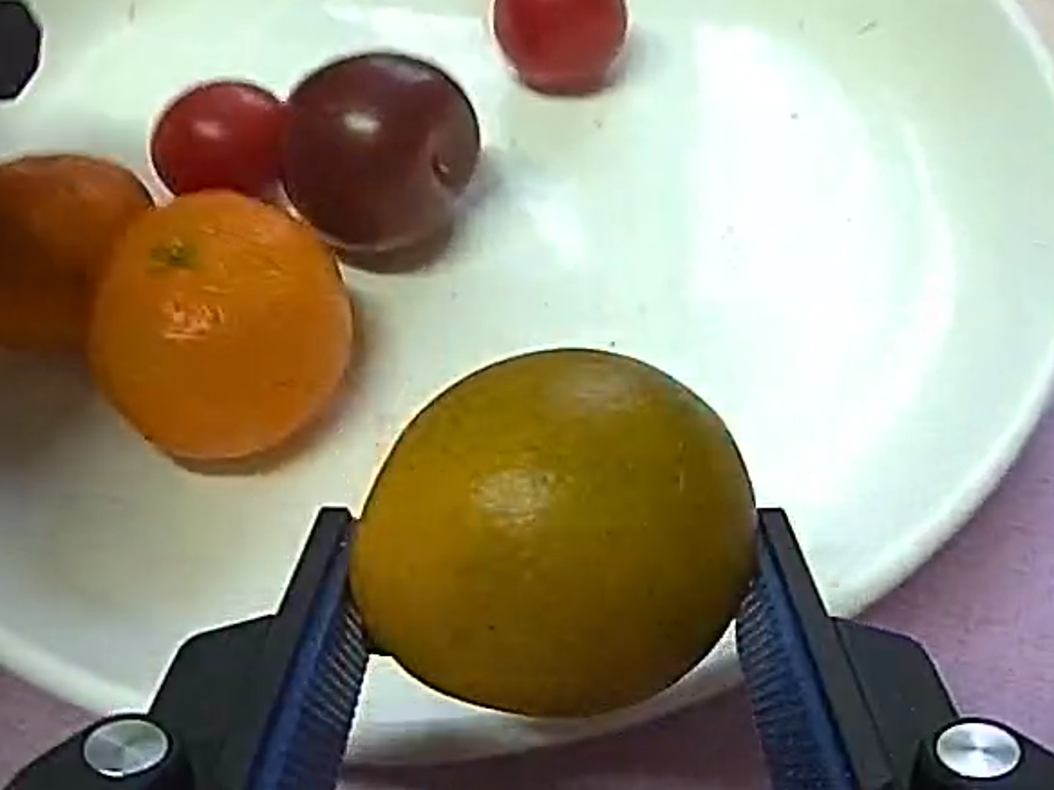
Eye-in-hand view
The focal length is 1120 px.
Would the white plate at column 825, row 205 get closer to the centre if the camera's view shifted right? Yes.
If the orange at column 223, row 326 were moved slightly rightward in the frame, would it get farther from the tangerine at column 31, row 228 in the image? Yes.
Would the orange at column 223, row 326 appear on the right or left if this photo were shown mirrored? Right.
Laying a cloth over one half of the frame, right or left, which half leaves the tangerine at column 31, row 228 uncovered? Right.
